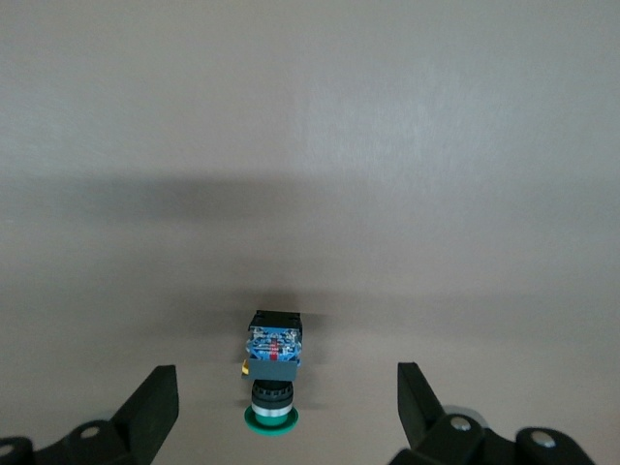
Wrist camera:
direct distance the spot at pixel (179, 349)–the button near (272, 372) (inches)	3.2
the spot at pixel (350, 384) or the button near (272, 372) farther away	spot at pixel (350, 384)
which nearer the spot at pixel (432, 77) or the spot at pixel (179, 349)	spot at pixel (432, 77)
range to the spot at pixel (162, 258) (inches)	10.3
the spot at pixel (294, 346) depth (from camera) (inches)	9.3
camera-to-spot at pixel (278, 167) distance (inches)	9.8
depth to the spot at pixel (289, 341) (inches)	9.4
